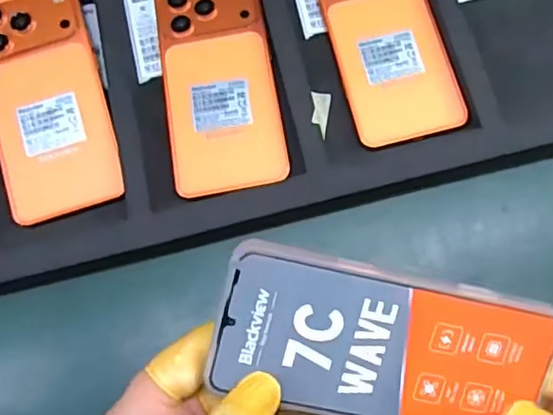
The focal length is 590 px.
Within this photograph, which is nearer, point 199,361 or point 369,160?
point 199,361

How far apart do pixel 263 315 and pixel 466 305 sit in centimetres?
9.6

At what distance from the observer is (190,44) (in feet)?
1.377

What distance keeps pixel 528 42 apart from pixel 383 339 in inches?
9.80

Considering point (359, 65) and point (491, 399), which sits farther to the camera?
point (359, 65)

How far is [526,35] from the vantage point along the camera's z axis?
40.3 centimetres

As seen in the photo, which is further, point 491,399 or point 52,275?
point 52,275

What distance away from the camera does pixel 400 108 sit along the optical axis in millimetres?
392

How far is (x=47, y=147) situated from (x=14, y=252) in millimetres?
71

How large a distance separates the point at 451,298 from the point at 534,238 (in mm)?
134

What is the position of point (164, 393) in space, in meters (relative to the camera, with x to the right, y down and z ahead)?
(-0.052, 0.087, 0.291)

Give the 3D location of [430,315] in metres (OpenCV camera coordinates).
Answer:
(0.073, 0.051, 0.280)

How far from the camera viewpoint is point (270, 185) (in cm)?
39.0

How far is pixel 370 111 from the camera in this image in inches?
15.48

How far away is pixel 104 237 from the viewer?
1.258ft

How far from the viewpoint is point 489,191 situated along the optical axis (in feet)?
1.251

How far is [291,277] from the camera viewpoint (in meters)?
0.277

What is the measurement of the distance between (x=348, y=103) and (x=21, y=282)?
0.235 meters

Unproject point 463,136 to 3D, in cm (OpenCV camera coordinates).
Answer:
(12.3, -4.7, 37.9)

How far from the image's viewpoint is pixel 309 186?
379 mm

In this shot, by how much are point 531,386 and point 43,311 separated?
293 millimetres
